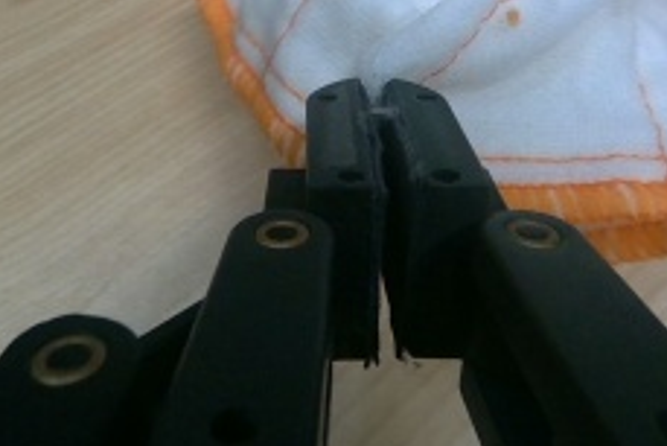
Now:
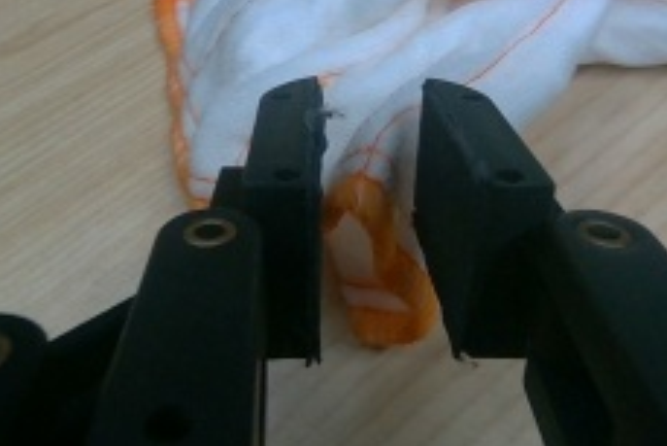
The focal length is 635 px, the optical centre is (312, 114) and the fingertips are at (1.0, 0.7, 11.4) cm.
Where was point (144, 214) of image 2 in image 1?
[173, 171]
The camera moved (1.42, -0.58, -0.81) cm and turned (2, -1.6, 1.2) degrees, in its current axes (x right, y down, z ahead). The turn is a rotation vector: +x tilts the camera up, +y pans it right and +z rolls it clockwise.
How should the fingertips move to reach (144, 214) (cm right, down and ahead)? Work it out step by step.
In image 1: (173, 171)
Lens distortion: small
Without the rotation = (173, 171) rotated by (-2, 1.6, -1.2) degrees = (192, 196)
Shift in x = 192 - 144 = 48 px
Pixels from centre = 192 - 312 = -120 px
Depth = (focal length * move right - pixels from centre * move ahead) / shift = (635 * 1.42 - (-120) * (-0.81)) / 48 = (901.7 - 97.2) / 48 = 804.5 / 48 = 16.8 cm
Right of the camera = (x - centre x) * depth / focal length = (144 - 312) * 16.8 / 635 = -4.4 cm
Down from the camera = (y - centre y) * depth / focal length = (214 - 114) * 16.8 / 635 = 2.6 cm
From the fingertips = (right, down, depth) - fingertips = (-4.4, 2.6, 16.8) - (1.0, 0.7, 11.4) = (-5.4, 1.9, 5.4) cm
Between the fingers? no
